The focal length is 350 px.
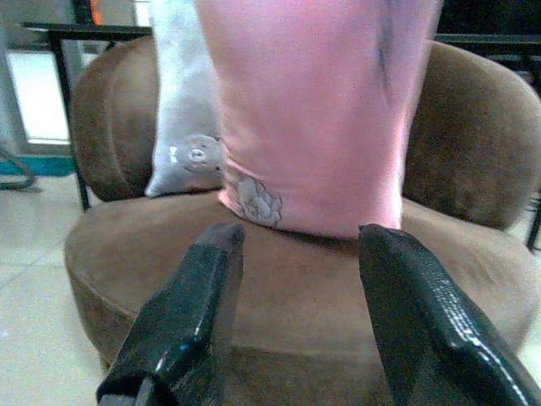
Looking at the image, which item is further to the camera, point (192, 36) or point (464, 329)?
point (192, 36)

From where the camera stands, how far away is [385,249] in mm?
84

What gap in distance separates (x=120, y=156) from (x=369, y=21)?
0.474 meters

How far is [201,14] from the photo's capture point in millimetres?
379

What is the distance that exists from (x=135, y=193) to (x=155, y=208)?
0.105m

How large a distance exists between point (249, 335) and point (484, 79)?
1.915 feet

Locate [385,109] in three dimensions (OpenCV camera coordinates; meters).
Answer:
(0.114, -0.098, 0.356)

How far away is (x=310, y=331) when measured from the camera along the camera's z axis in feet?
1.214

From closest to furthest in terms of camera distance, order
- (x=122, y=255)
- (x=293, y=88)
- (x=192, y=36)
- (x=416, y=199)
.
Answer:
(x=293, y=88), (x=122, y=255), (x=192, y=36), (x=416, y=199)

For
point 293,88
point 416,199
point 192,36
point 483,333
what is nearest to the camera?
point 483,333

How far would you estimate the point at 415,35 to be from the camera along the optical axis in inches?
12.58

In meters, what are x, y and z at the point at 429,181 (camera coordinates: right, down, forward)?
(0.306, -0.045, 0.676)

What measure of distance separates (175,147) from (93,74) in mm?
209

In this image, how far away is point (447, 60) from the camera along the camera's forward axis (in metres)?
0.658

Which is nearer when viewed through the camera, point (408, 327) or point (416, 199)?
point (408, 327)

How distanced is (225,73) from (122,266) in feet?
0.891

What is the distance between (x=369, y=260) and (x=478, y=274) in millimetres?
446

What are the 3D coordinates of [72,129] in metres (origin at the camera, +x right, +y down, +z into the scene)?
(-0.361, -0.133, 0.608)

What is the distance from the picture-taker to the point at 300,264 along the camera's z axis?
0.426m

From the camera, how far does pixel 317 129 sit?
1.250 ft

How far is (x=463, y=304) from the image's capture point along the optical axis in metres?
0.062

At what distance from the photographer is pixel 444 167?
0.645 metres

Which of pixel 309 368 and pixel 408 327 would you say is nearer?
pixel 408 327
